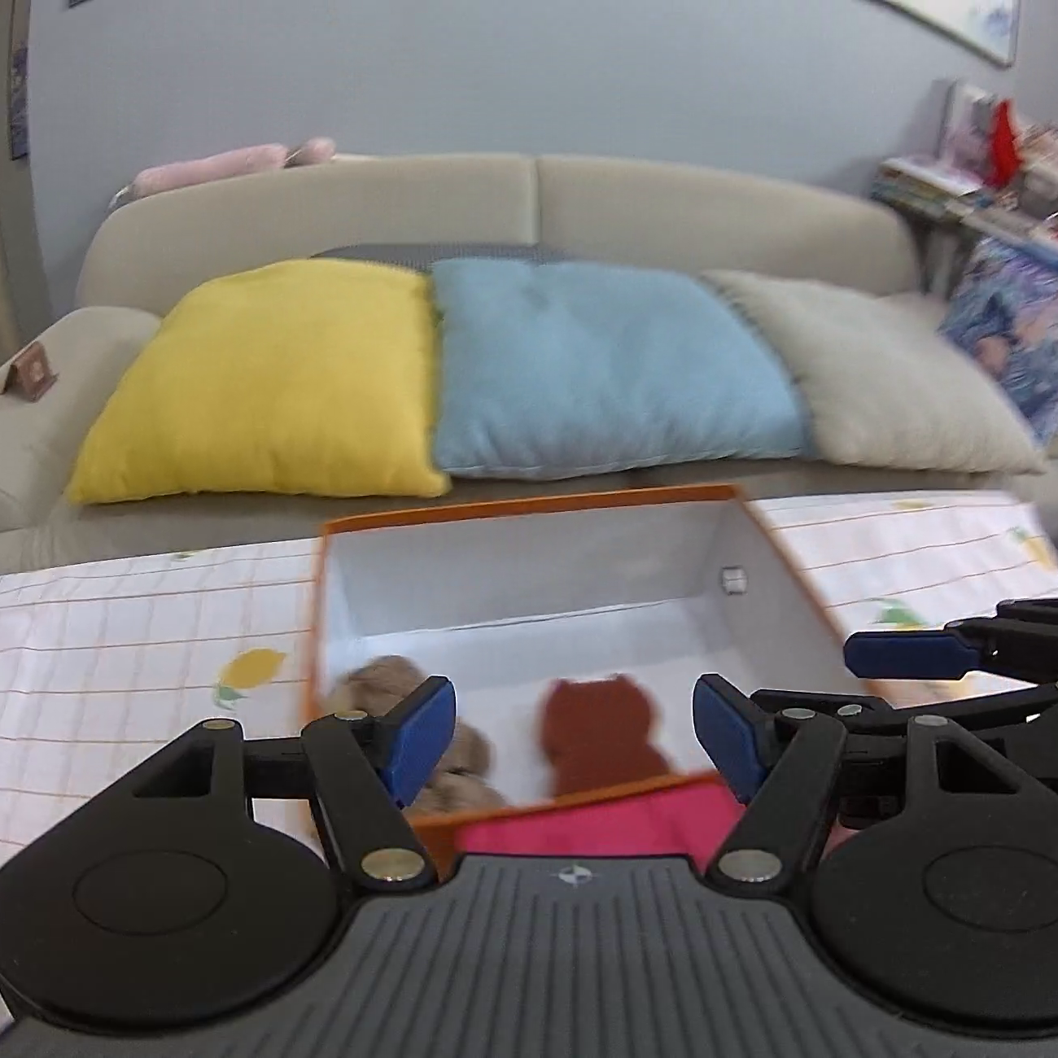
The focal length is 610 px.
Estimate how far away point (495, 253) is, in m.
0.873
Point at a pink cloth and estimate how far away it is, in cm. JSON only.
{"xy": [686, 820], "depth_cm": 23.4}
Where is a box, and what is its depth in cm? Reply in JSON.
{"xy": [654, 585], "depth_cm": 48.0}
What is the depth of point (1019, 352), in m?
0.778
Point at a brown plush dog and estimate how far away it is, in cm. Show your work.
Pixel: (596, 729)
Endpoints: (541, 742), (653, 719)
Size in the image = √((653 - 541)² + (742 - 719)²) = 114 px
Actual size ≈ 7.2 cm
Distance from the camera = focal length × actual size / size in the image = 610 × 7.2 / 114 = 38.5 cm
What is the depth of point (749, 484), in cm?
67.2
